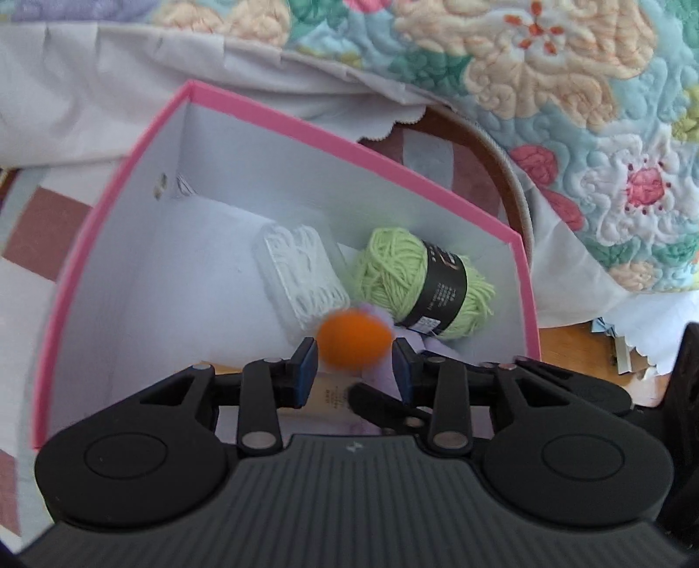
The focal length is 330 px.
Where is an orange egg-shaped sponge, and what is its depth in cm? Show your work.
Position in the image: (353, 340)
Edge pixels: (320, 327), (384, 355)
Span in the image = √((384 - 320)² + (355 - 327)²) = 70 px
Physical span ≈ 4.5 cm
Distance = focal length · physical span / span in the image = 330 · 4.5 / 70 = 21.2 cm
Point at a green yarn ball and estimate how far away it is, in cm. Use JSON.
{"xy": [392, 267], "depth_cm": 22.9}
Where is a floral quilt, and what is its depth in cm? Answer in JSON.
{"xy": [588, 89], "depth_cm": 14.9}
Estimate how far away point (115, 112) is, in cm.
18.7
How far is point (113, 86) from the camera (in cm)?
16.8
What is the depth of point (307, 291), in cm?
23.1
